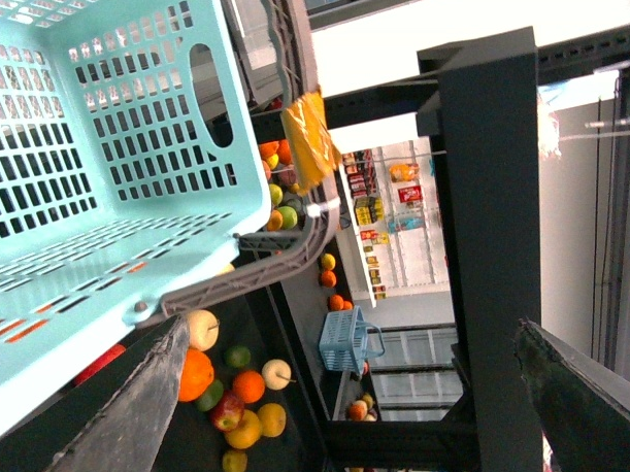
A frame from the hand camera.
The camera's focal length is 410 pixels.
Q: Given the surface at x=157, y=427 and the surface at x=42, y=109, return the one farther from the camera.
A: The surface at x=42, y=109
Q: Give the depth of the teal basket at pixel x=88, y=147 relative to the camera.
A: About 45.2 cm
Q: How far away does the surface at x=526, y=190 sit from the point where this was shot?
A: About 46.1 cm
